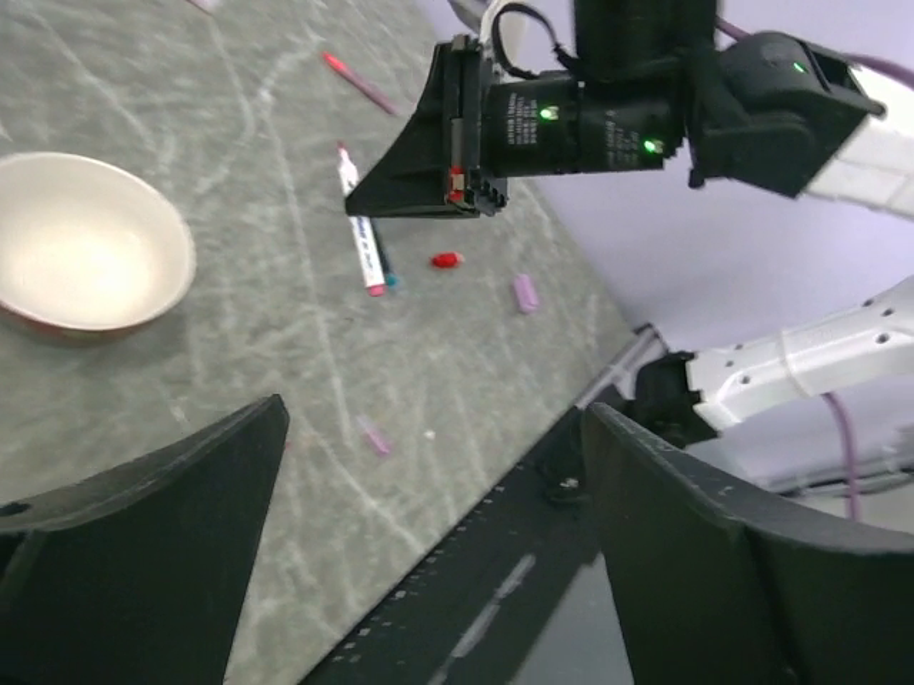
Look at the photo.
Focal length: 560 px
> Give me the side offset to the white pen at (373, 271), measured from the fingertips. (Unit: inches)
2.9 to the left
> What's the range from the camera to the white pen at (373, 271)? (Unit: inches) Digits only.
20.6
